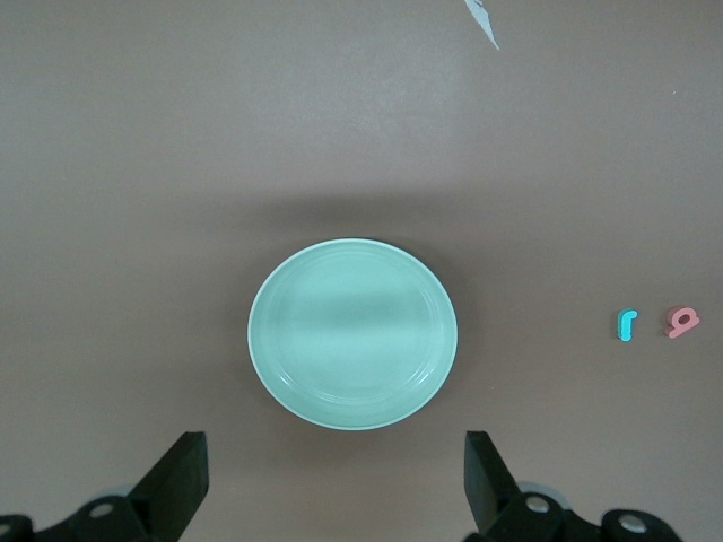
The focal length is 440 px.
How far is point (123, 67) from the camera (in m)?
0.370
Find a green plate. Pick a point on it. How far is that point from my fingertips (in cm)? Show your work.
Where the fingertips would meet: at (337, 441), depth: about 16.4 cm
Green plate: at (353, 324), depth: about 43.3 cm
Forward = object depth - fingertip depth = 43.3 - 16.4 = 26.9 cm
Right of the fingertips: about -0.1 cm
Down from the fingertips: about -1.4 cm
Straight-line distance = sqrt(forward^2 + right^2 + down^2) = sqrt(26.9^2 + (-0.1)^2 + (-1.4)^2) = 26.9 cm
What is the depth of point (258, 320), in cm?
41.4
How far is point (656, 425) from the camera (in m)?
0.473
